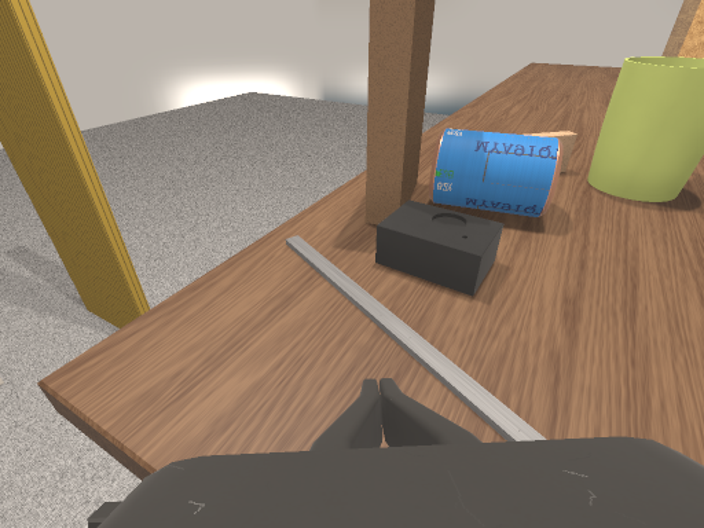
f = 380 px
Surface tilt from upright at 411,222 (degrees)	90
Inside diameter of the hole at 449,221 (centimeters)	2.8
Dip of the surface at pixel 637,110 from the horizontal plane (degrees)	89
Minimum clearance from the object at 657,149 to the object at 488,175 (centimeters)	8.3
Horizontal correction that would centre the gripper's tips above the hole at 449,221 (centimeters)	17.7
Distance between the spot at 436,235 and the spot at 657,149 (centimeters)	27.6
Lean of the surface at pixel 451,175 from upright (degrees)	9
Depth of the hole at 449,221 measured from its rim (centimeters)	0.3
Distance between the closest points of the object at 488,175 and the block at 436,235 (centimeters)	5.0
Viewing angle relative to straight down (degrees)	56
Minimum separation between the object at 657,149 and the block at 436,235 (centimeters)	21.3
